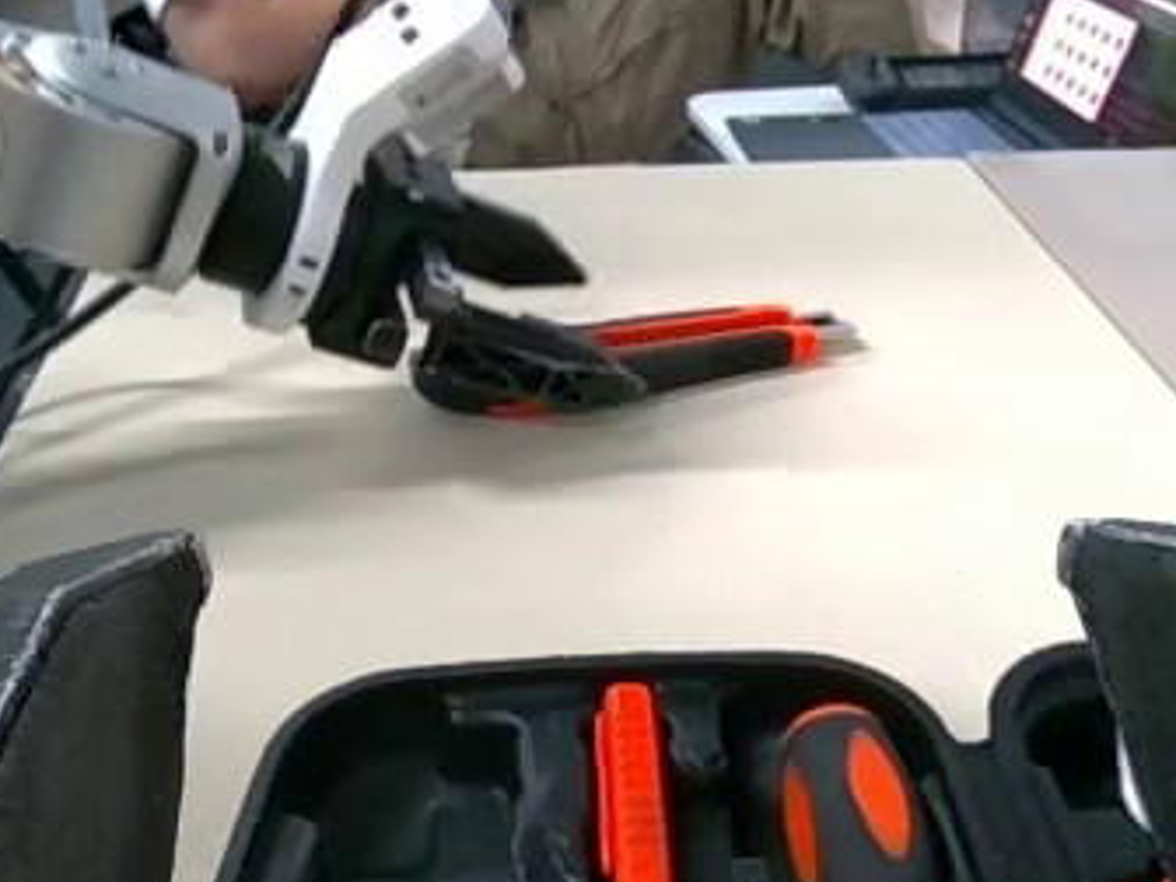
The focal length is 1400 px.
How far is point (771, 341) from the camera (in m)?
0.47
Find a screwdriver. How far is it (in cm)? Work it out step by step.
Position in the image: (855, 838)
Edge pixels: (785, 822), (925, 822)
Size in the image = 925 − 785 = 140 px
Physical size ≈ 2.5 cm
Distance from the camera = focal length × physical size / size in the image = 1400 × 2.5 / 140 = 25.0 cm
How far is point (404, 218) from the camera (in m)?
0.39
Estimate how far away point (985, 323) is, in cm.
49.7
